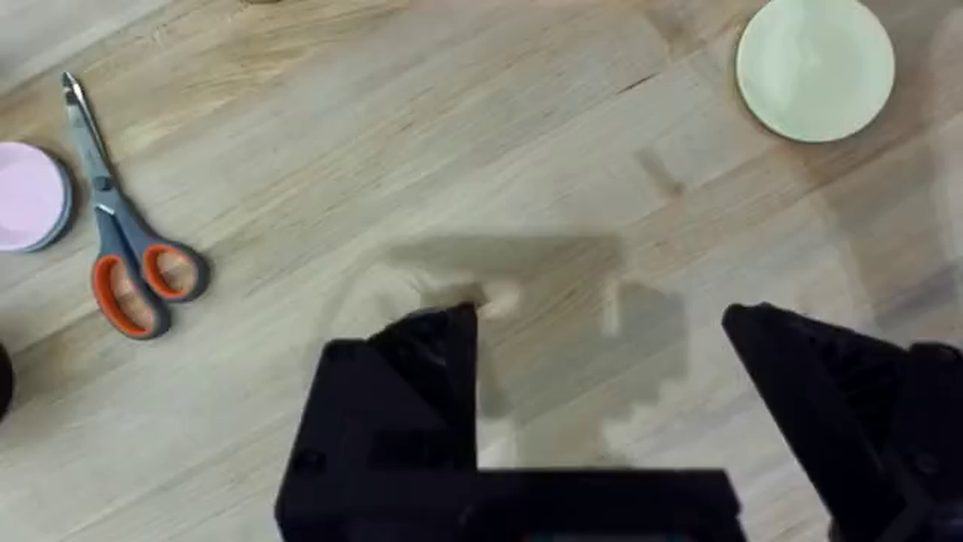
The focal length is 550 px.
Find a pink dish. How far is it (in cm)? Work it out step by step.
Location: (35, 185)
Edges: (35, 148), (35, 249)
Size in the image = 249 − 148 = 101 px
Real size ≈ 7.4 cm
Depth = focal length × real size ÷ size in the image = 550 × 7.4 ÷ 101 = 40.3 cm
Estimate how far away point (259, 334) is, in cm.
40.9
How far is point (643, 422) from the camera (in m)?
0.401
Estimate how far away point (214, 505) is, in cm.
40.3
